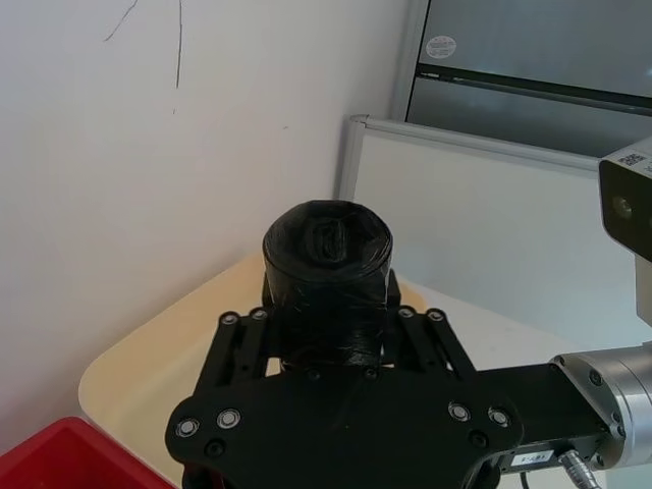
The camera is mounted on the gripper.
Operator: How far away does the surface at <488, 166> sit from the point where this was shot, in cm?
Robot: about 71.8 cm
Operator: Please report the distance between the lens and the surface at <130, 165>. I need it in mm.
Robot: about 371 mm
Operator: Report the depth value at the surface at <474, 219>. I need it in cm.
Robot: about 75.9 cm
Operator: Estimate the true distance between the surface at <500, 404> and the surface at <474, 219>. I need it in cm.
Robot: about 69.6 cm
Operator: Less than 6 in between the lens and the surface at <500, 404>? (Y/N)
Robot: Y
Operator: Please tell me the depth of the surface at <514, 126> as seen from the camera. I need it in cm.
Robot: about 100.0 cm
